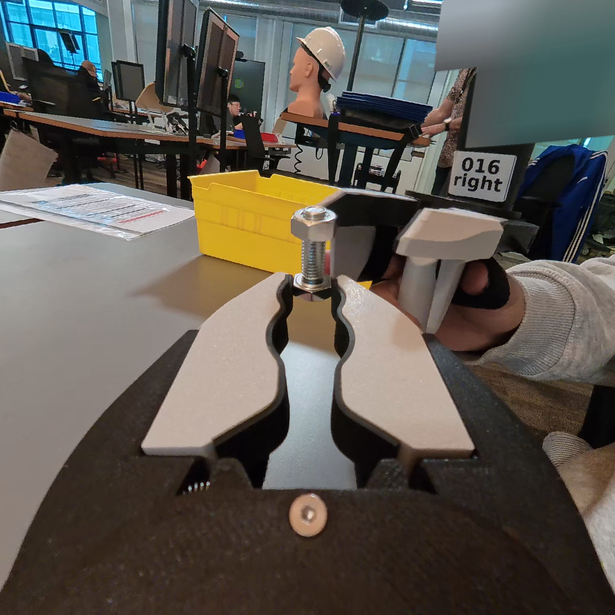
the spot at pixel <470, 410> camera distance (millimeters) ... 70
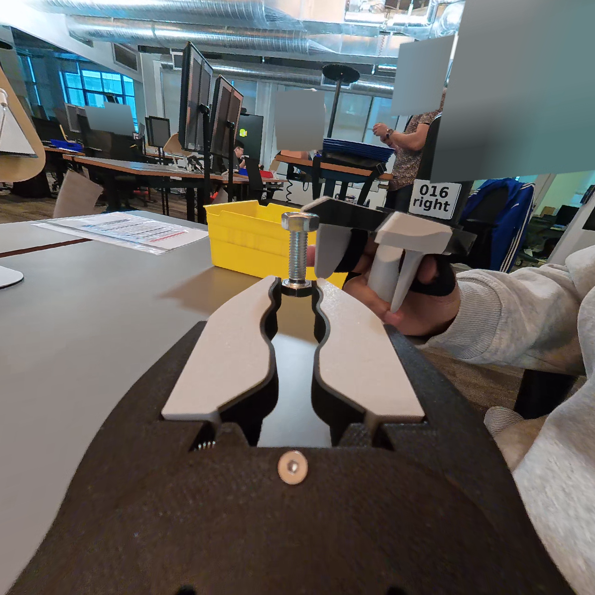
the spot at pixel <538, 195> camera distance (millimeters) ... 3695
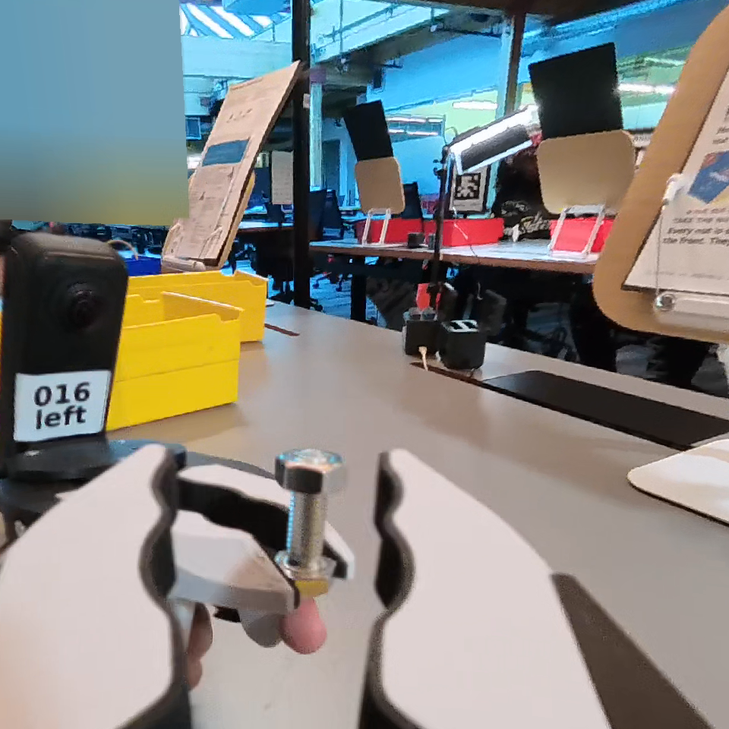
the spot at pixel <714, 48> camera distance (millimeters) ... 505
